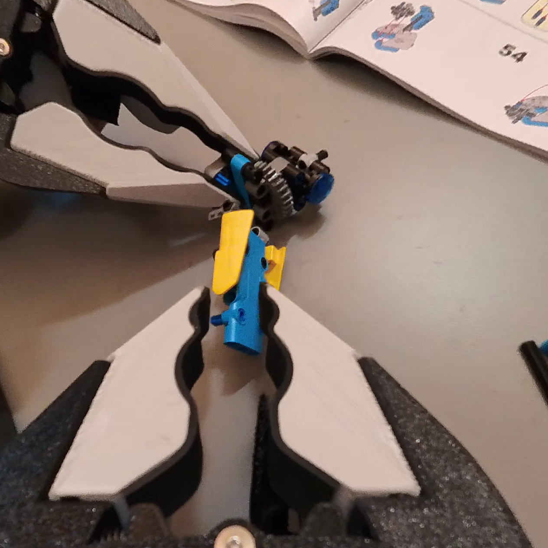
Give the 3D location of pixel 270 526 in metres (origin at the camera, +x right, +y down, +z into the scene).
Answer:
(-0.002, 0.103, 0.128)

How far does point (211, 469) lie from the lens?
14.2cm

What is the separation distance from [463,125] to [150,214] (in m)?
0.178

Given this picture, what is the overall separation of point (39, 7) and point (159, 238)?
0.354ft

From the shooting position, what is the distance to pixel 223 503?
0.442 ft

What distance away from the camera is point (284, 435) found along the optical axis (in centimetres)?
7.0

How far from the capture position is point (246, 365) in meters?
0.162

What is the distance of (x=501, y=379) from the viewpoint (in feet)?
0.466

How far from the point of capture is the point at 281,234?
0.193 m

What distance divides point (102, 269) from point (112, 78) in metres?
0.100

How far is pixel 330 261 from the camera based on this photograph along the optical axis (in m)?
0.180

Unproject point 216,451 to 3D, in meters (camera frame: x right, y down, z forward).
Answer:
(-0.027, 0.081, 0.146)

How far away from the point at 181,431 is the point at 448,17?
0.838 feet

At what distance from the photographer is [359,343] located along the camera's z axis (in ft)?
0.520

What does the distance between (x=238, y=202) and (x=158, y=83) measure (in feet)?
0.200

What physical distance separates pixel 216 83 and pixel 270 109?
52 millimetres

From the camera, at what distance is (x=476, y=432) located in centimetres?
13.4

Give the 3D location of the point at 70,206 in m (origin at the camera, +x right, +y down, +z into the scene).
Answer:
(-0.143, -0.045, 0.236)
